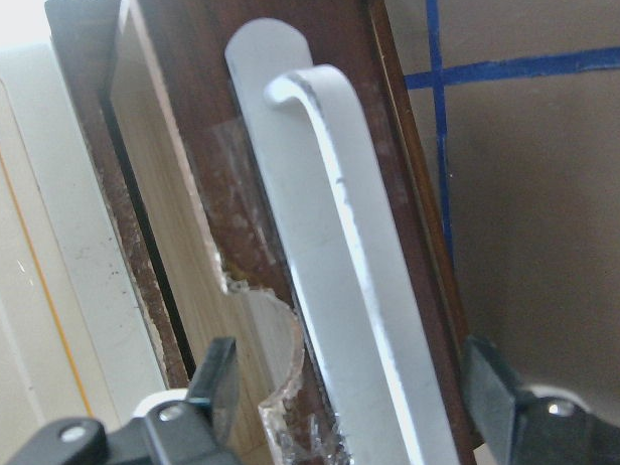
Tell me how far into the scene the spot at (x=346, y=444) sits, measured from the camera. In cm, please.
16.4
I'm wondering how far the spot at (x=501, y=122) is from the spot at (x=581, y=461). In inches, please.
8.8
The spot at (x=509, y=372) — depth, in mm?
118
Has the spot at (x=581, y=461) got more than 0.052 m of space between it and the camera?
Yes.
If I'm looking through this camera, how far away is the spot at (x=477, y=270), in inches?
12.6
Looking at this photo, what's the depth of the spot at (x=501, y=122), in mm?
266
